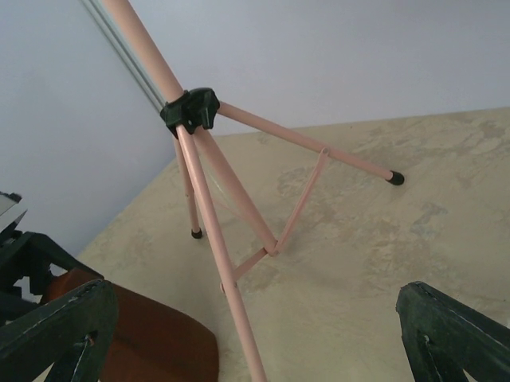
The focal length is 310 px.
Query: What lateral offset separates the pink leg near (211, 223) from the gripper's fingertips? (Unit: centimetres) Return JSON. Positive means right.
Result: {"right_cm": -4.2}
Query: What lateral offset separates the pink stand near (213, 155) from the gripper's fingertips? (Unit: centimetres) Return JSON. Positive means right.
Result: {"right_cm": -4.8}
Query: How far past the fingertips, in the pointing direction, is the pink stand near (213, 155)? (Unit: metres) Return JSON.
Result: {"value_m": 0.236}
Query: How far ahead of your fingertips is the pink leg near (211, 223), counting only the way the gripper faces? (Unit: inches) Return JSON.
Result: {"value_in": 6.6}
